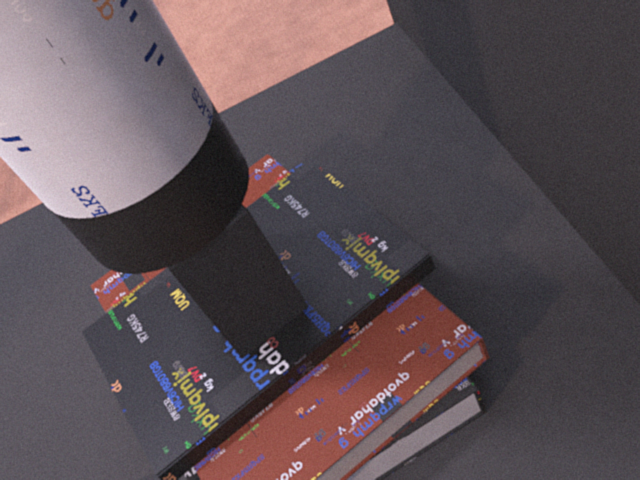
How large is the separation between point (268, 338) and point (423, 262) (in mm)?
92

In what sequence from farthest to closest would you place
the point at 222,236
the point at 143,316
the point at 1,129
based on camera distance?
the point at 143,316 > the point at 222,236 > the point at 1,129

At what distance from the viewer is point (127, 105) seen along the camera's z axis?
0.271 metres

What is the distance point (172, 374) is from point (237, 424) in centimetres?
5.0

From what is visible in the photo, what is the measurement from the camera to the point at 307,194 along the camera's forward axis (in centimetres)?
44.5

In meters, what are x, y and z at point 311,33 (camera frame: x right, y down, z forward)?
(-0.025, -0.606, 2.104)

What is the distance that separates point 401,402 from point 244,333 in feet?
0.286

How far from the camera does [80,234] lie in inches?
12.46

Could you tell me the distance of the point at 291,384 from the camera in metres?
0.373

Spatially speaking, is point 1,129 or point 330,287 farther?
point 330,287

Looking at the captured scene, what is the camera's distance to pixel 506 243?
1.447ft

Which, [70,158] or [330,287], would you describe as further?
[330,287]

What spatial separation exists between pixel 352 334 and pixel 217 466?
0.314ft

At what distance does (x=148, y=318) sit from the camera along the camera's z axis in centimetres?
42.4

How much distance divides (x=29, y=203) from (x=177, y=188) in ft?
6.264

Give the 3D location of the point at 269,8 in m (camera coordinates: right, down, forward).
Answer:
(-0.161, -0.739, 2.287)

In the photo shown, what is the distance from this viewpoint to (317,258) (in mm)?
408

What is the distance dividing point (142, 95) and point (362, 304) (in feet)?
0.532

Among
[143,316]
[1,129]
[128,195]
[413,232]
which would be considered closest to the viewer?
[1,129]

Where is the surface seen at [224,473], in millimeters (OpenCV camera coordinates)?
(-47, 116, 355)

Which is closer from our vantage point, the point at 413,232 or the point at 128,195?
the point at 128,195

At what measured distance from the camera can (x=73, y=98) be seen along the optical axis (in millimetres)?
259

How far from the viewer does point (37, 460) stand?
460 mm
